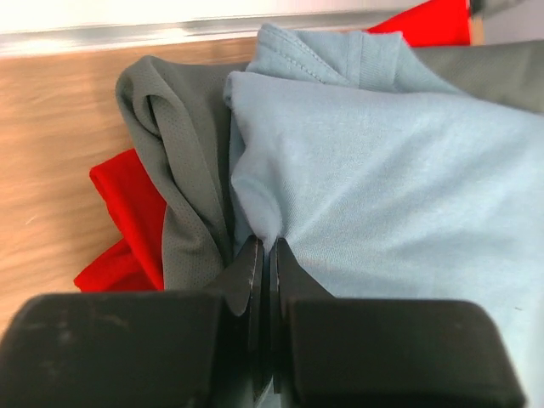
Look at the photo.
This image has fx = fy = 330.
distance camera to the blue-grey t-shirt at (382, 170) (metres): 0.163
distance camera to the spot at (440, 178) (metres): 0.175
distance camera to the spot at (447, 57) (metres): 0.200
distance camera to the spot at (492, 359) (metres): 0.031
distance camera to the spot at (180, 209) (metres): 0.135
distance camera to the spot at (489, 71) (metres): 0.205
